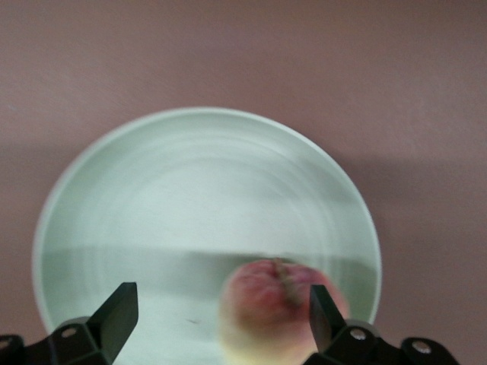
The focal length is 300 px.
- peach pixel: (282,310)
